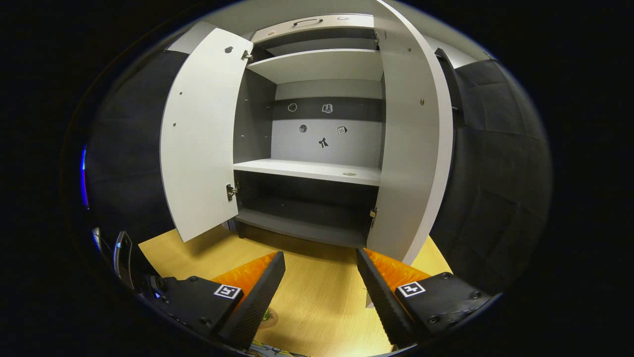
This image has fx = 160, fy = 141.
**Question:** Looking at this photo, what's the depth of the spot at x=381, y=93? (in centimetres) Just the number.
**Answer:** 50.8

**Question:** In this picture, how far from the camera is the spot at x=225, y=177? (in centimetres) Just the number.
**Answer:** 46.4

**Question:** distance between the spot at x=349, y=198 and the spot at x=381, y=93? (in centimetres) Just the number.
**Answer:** 53.1

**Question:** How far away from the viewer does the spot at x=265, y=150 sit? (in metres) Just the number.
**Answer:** 0.672

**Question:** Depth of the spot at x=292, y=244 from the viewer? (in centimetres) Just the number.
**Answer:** 58.2

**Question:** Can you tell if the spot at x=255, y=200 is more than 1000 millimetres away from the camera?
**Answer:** nope

